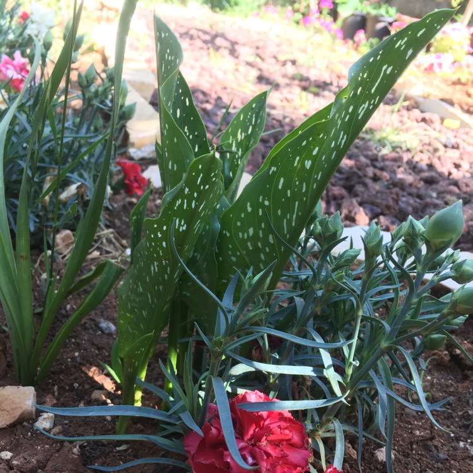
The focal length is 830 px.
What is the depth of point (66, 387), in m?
0.978
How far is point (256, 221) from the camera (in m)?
0.823
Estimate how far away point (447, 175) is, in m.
1.977
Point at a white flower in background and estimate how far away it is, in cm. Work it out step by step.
Pixel: (40, 21)
Edge pixels: (38, 39), (42, 6)
Span in pixels = sqrt((42 - 38)^2 + (39 - 6)^2) = 33 px
Actual span ≈ 5.0 cm
Depth = focal length * actual span / span in pixels = 830 * 5.0 / 33 = 125.8 cm
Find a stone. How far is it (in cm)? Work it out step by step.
Pixel: (142, 122)
Edge pixels: (130, 86), (146, 144)
Span in pixels = sqrt((146 - 130)^2 + (144 - 86)^2) = 60 px
Actual span ≈ 13.9 cm
Depth = focal length * actual span / span in pixels = 830 * 13.9 / 60 = 192.3 cm
